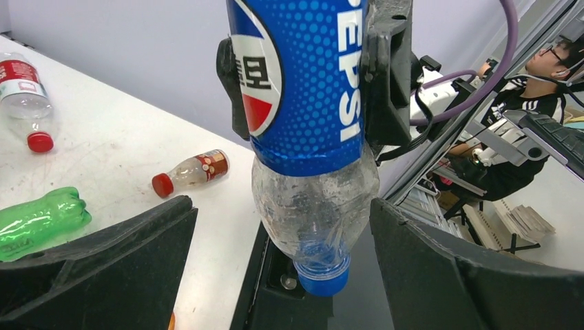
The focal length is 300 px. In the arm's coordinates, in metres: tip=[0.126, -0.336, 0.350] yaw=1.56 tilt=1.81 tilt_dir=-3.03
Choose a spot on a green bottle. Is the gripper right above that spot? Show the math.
Green bottle: at (35, 220)
Where the gripper would land: (280, 202)
Gap right in the picture ≈ -0.211 m
Gap up in the picture ≈ 0.140 m (as if seen from straight overhead; perspective puts the point's pixel below the landing spot)
Picture right, in the arm's axes = (cos(yaw), sin(yaw)) = (cos(1.56), sin(1.56)) = (0.011, 1.000)
Picture up, in the arm's axes = (-sin(yaw), cos(yaw)) = (-1.000, 0.011)
Move = gap right × picture right + gap up × picture up = -0.211 × (0.011, 1.000) + 0.140 × (-1.000, 0.011) = (-0.142, -0.209) m
New position = tip + move = (0.126, -0.336) + (-0.142, -0.209) = (-0.016, -0.545) m
Distance to move = √((-0.142)² + (-0.209)²) = 0.253 m
Lined up (within 0.02 m)? 0.253 ≥ 0.02, so no
